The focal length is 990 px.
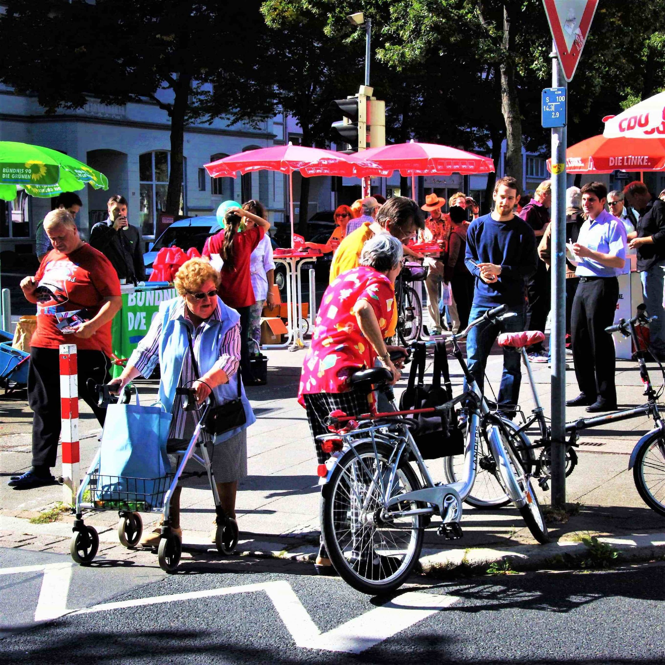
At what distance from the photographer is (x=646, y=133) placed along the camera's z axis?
25.7 feet

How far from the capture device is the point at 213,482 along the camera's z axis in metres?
5.39

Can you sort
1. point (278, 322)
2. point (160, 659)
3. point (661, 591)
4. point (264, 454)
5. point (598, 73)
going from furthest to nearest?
1. point (598, 73)
2. point (278, 322)
3. point (264, 454)
4. point (661, 591)
5. point (160, 659)

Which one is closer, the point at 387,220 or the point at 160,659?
the point at 160,659

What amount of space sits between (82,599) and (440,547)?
192cm

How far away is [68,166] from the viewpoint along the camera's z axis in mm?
12336

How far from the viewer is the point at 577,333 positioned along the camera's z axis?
8914mm

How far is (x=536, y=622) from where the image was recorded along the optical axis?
436cm

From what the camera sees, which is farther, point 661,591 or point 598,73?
point 598,73

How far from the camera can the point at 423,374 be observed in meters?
5.49

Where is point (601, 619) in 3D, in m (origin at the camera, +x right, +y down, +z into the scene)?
(1.19, 1.27, 4.38)

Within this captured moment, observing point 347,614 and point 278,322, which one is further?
point 278,322

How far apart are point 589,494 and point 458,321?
25.0 feet

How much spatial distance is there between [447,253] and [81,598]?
8787mm

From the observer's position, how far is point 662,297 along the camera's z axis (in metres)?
11.6

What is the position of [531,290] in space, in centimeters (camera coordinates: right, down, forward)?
(239, -50, 1186)

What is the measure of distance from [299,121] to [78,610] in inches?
1275

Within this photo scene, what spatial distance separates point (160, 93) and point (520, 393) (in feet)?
105

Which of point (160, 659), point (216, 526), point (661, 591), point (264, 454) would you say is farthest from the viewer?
point (264, 454)

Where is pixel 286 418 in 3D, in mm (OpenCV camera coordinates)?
(-424, 794, 9062)

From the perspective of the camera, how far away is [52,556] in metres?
5.50

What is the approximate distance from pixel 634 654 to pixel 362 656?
1101 millimetres

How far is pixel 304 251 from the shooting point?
1440 cm
